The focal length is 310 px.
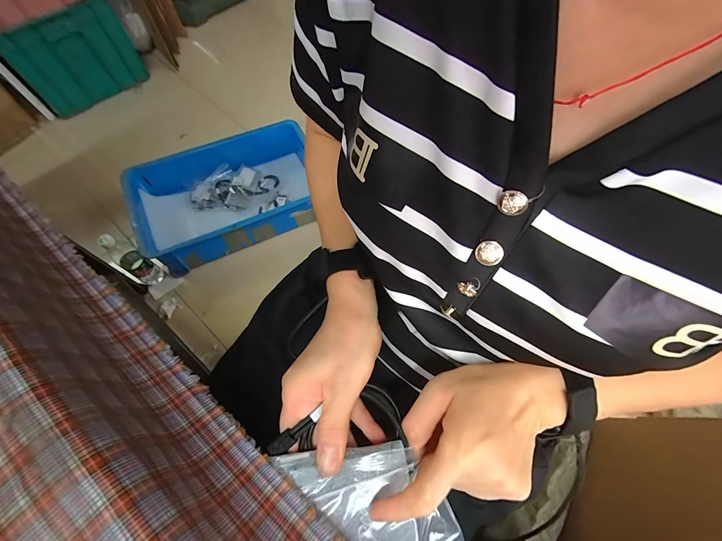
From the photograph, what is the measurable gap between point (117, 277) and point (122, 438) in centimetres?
81.6

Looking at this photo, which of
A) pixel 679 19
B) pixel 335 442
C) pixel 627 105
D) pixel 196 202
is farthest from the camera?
pixel 196 202

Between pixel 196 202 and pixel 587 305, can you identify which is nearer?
pixel 587 305

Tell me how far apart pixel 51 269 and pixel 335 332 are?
0.798 ft

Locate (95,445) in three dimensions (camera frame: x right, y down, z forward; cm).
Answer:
(-13.0, 8.6, 15.0)

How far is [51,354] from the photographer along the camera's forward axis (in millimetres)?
175

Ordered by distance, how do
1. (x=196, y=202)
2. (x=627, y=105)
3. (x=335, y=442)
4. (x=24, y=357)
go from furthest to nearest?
(x=196, y=202) > (x=335, y=442) > (x=24, y=357) > (x=627, y=105)

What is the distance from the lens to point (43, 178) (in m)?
1.132

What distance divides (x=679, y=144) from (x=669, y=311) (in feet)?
0.269

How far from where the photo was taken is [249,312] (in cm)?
97.3

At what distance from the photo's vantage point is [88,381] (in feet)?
0.598

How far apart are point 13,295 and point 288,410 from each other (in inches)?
7.49

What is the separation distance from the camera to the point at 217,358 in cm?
89.1

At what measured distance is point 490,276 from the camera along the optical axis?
0.629 feet

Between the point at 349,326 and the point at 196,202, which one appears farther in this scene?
the point at 196,202

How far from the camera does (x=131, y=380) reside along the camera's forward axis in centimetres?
21.9

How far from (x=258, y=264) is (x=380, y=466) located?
87.1 cm

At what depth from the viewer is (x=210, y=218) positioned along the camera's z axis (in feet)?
3.473

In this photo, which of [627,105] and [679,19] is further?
[627,105]

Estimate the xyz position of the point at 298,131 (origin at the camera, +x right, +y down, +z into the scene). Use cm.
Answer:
(-24.5, -54.4, 120.6)

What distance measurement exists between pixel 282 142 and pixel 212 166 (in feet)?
0.901

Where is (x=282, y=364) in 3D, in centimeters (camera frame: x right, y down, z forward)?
(-9.1, 10.8, 35.3)

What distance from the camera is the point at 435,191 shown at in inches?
7.30
